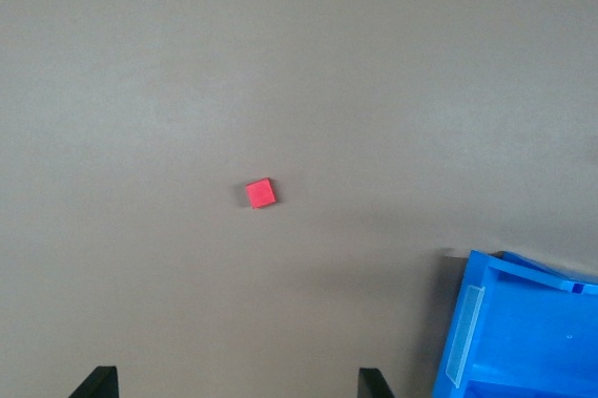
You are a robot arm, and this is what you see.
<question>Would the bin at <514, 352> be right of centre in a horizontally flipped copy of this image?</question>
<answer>no</answer>
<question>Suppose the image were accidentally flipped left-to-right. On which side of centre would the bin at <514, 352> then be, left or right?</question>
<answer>left</answer>
